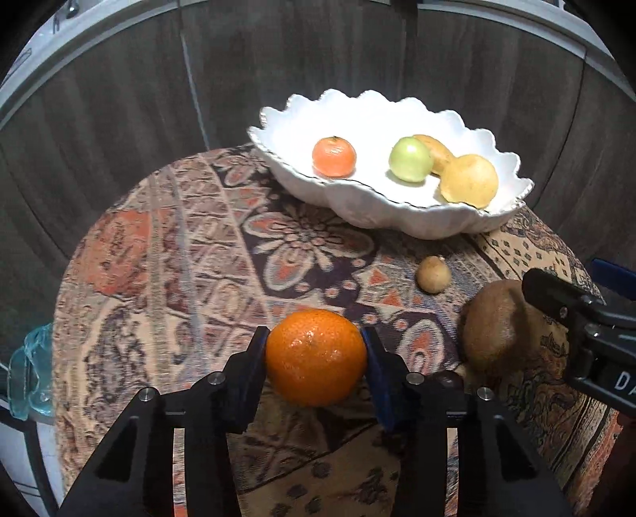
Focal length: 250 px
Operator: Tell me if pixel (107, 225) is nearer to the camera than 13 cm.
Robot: No.
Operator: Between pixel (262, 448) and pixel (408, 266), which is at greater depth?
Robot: Pixel (408, 266).
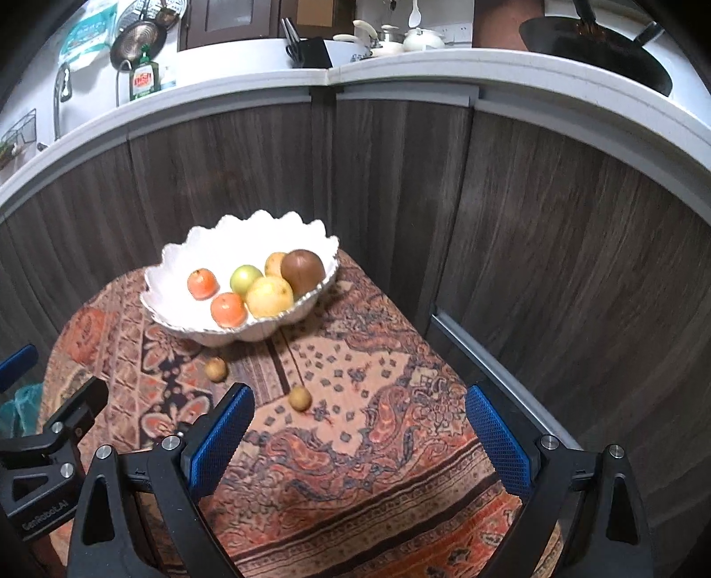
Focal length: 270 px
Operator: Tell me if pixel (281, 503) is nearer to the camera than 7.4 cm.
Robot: No.
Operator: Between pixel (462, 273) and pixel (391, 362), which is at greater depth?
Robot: Pixel (462, 273).
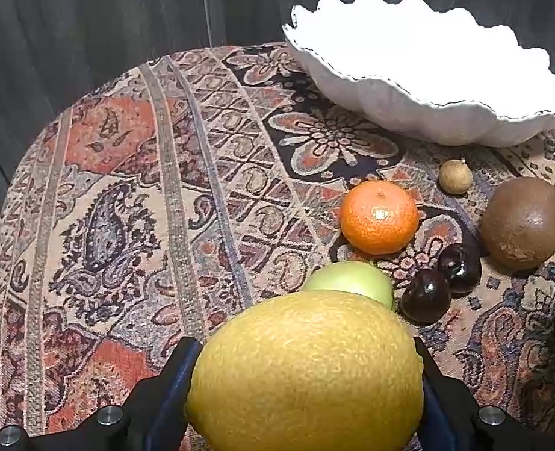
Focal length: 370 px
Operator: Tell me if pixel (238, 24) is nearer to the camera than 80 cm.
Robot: Yes.
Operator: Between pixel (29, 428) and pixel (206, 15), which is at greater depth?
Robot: Pixel (206, 15).
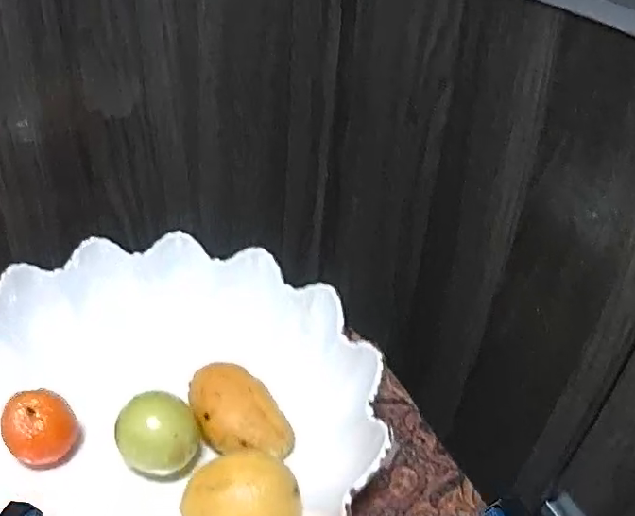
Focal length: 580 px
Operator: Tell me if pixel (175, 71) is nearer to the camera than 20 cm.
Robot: No.
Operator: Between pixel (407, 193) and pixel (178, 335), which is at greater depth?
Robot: Pixel (407, 193).
